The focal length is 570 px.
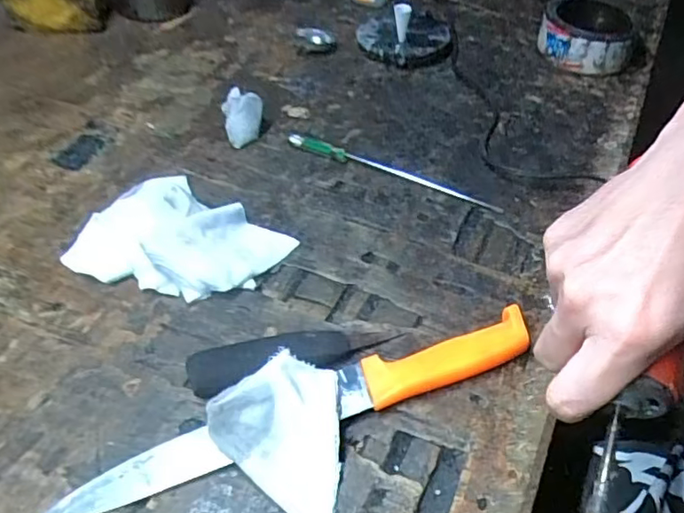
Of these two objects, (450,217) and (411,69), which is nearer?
(450,217)

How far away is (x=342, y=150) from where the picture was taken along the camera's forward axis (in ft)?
1.689

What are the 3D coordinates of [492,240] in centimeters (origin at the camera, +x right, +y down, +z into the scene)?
(12.1, -1.3, 44.8)

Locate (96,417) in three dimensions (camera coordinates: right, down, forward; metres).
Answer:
(-0.141, 0.096, 0.355)

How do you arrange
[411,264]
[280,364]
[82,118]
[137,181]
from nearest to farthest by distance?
[280,364] → [411,264] → [137,181] → [82,118]

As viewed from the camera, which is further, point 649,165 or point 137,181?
point 137,181

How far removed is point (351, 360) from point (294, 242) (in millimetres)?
121

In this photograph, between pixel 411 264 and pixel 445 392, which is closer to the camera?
pixel 445 392

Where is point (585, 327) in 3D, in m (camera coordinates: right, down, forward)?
(0.097, 0.028, 0.215)

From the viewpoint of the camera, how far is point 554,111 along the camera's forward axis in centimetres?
56.8

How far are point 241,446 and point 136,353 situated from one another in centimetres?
10.6

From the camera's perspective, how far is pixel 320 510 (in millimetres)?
304

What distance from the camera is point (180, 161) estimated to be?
0.524 meters

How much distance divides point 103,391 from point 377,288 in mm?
185

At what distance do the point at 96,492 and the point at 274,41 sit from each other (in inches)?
19.58

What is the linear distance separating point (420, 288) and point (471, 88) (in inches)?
10.92

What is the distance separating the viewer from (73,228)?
463 millimetres

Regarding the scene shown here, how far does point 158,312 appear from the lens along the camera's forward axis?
1.340 feet

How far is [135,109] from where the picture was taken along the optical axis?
1.899 ft

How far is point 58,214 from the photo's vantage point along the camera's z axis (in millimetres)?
480

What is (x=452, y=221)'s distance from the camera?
0.460 m

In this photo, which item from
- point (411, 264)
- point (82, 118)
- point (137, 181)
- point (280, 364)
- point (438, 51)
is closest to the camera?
point (280, 364)

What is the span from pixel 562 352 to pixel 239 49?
21.01 inches
